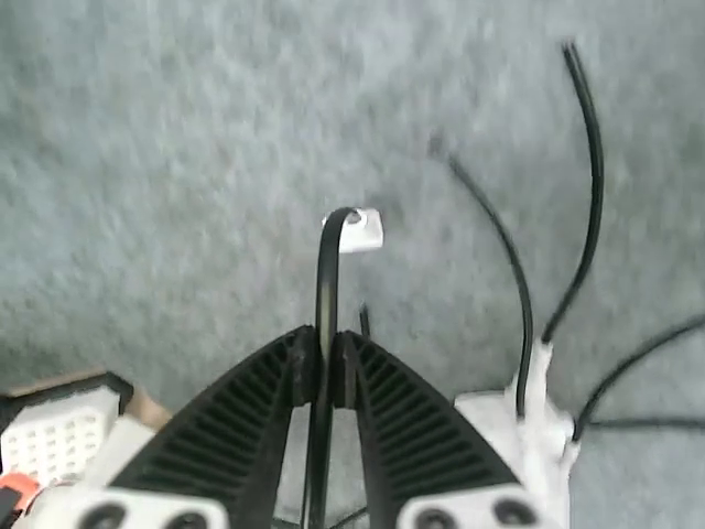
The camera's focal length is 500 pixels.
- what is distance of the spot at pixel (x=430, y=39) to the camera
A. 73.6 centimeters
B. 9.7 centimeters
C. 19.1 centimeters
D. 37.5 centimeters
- C
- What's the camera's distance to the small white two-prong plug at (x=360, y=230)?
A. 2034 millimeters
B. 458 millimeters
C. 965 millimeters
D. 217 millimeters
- D
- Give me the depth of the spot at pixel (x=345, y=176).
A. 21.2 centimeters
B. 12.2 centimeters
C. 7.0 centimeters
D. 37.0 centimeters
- A
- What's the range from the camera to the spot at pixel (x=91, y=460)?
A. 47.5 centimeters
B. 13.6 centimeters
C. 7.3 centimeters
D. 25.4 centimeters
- D
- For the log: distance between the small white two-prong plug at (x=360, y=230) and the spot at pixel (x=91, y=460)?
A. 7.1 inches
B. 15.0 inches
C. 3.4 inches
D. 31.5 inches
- A
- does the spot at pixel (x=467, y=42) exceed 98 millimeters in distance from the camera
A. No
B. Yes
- B
